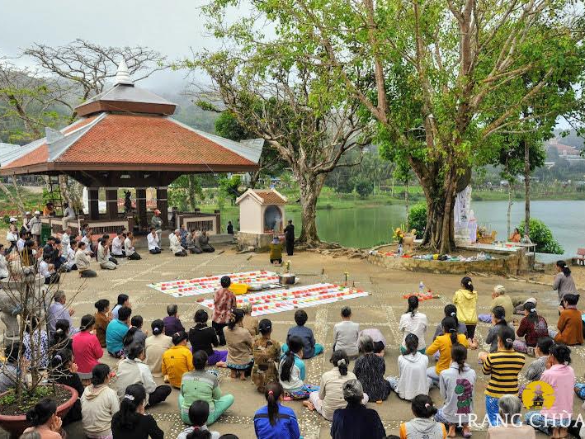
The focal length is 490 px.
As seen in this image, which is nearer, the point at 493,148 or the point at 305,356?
the point at 305,356

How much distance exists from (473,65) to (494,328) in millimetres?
10239

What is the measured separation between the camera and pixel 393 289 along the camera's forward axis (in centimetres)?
1354

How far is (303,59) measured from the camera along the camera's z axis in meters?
18.0

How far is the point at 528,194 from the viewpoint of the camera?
73.3 ft

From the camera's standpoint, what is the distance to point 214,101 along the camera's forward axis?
24.2 meters

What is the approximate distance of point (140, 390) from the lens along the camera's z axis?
491cm

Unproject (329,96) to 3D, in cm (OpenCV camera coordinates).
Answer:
(124, -410, 1647)

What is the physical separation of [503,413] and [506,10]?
14.3 meters

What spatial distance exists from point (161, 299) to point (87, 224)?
10.2 meters

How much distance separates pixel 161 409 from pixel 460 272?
12.0 meters

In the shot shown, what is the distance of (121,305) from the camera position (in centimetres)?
880

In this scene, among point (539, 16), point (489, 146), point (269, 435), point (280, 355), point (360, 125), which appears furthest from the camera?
point (360, 125)

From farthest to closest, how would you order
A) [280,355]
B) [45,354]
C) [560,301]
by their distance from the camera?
[560,301] > [280,355] > [45,354]

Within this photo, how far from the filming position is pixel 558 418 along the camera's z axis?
5.44 m

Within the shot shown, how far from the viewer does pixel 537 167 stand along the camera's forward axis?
24476mm

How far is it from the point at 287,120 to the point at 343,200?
42805 millimetres

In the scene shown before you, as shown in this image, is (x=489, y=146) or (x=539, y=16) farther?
(x=489, y=146)

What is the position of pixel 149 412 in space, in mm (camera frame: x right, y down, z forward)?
(-1812, 2448, 6330)

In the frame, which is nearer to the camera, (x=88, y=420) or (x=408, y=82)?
(x=88, y=420)

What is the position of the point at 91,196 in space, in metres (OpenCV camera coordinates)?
(-9.13, -1.04, 22.79)

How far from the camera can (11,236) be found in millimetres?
18517

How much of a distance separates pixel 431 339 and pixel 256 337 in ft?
12.3
